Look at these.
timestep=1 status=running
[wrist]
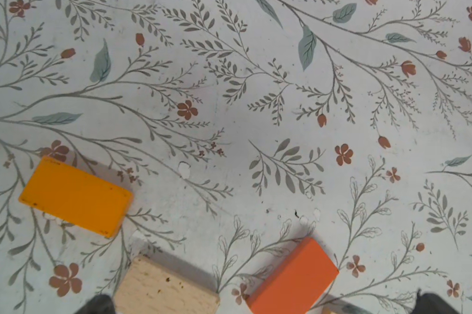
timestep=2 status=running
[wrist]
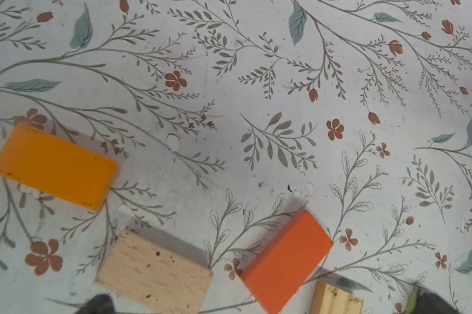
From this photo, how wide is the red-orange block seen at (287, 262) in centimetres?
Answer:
around 3.3 centimeters
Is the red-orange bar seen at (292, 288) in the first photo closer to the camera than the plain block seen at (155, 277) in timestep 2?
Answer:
no
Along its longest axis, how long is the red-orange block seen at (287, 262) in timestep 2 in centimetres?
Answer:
around 6.0 centimeters
